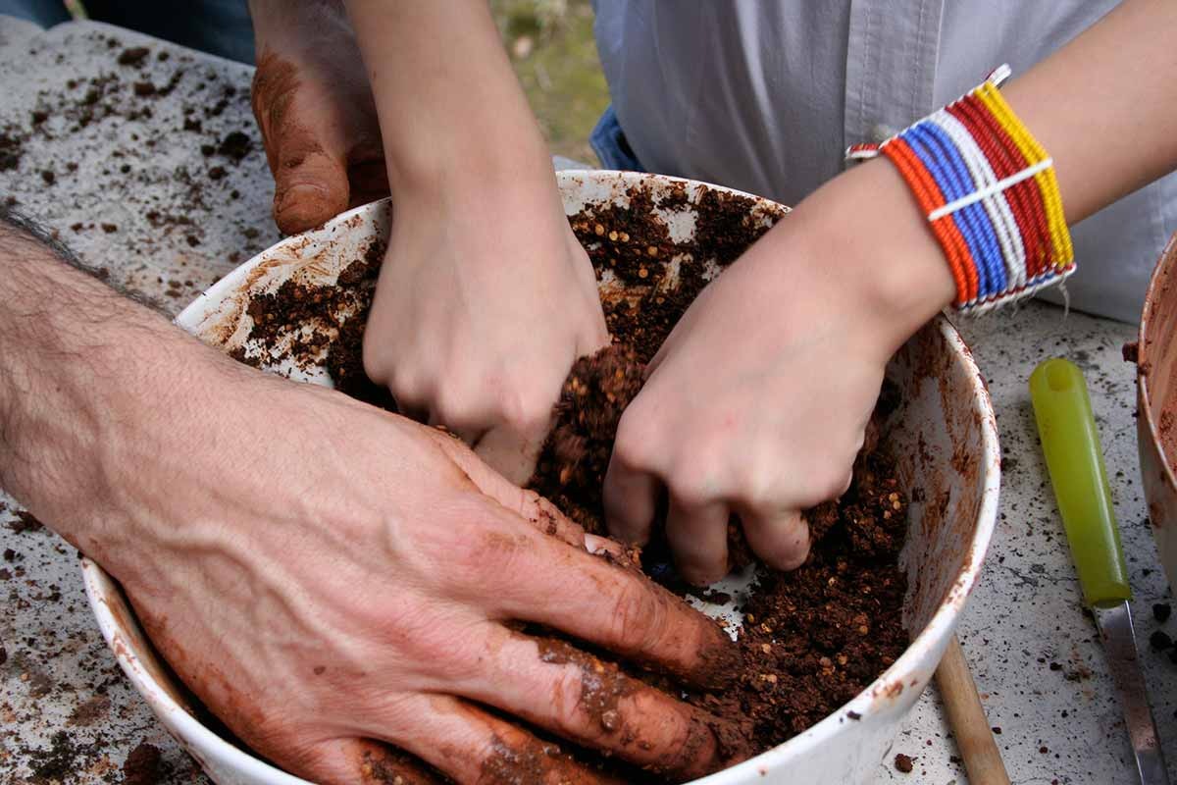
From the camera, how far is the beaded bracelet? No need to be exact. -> 442 mm
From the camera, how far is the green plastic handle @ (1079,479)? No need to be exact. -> 550 mm
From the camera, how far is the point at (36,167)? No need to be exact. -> 698 mm
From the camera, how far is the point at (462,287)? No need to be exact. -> 491 mm
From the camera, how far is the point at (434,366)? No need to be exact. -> 491 mm
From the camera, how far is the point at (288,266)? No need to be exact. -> 533 mm
